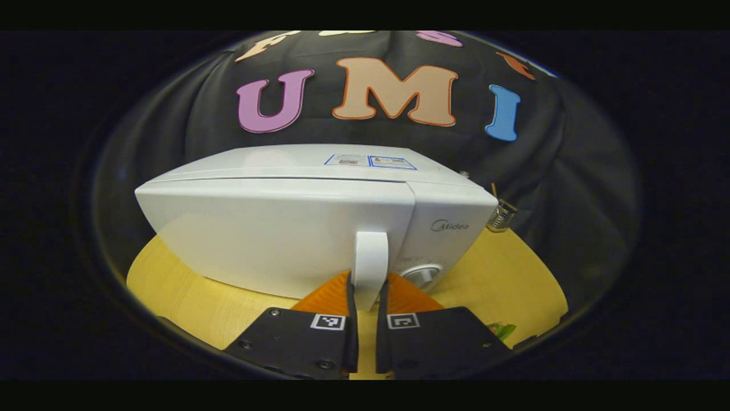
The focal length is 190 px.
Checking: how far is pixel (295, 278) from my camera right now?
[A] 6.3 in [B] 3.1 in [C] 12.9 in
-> A
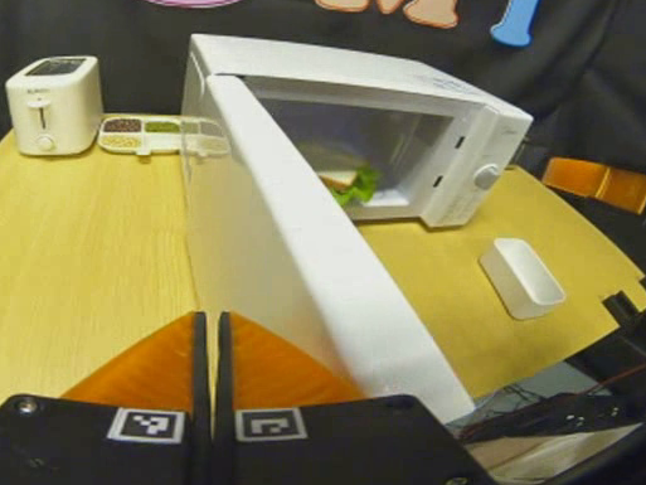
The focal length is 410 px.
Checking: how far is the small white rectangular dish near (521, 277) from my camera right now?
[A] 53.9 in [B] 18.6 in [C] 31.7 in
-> B
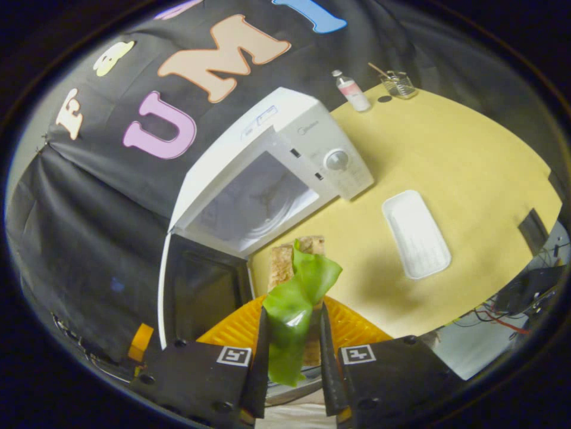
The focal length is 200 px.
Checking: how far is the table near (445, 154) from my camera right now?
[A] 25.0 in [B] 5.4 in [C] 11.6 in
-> C
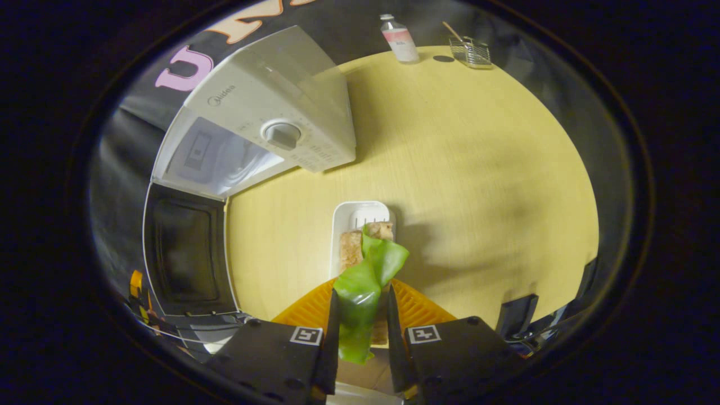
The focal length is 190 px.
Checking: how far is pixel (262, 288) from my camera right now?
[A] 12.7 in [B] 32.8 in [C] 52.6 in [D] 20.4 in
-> A
